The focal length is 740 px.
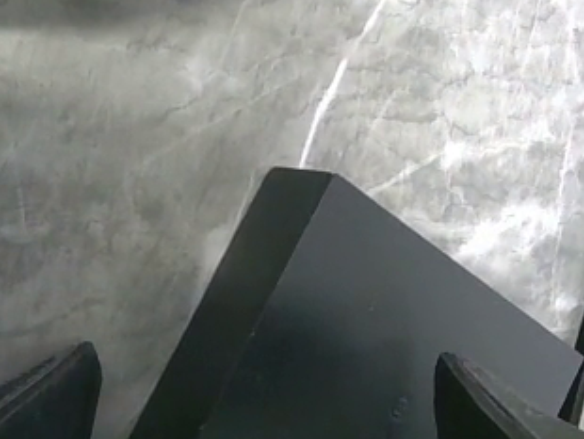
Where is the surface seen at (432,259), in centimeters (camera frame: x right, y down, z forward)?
(3.2, 0.9, 16.6)

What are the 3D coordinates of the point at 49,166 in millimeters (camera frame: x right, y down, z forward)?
(-47, -10, 144)

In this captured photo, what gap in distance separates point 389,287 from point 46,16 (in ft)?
0.287

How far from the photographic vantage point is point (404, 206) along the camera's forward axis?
7.54 inches

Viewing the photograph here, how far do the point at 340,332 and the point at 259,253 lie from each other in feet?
0.078

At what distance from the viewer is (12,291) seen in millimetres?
143

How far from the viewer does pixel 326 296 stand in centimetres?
15.1

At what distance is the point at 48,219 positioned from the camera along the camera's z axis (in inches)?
5.70

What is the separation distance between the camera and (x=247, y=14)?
16.3 centimetres

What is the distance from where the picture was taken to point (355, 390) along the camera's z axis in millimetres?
158

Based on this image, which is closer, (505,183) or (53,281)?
(53,281)

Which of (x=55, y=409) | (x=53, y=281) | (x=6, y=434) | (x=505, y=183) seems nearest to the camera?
(x=6, y=434)

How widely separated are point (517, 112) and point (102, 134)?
4.65 inches

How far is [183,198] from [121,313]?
0.091 ft

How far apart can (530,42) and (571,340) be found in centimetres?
9.4

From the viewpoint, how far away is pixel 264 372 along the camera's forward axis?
145mm

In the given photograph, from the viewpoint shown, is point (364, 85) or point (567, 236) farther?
point (567, 236)

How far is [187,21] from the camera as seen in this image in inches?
6.14

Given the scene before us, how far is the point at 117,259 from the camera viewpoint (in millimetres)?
153

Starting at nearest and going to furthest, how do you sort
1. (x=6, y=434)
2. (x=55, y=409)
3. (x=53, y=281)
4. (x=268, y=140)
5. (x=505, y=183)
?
(x=6, y=434)
(x=55, y=409)
(x=53, y=281)
(x=268, y=140)
(x=505, y=183)

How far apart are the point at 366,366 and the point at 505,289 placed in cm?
7.4

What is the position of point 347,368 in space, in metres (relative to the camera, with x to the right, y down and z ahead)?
(0.012, 0.032, 0.156)

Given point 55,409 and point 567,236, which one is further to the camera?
point 567,236
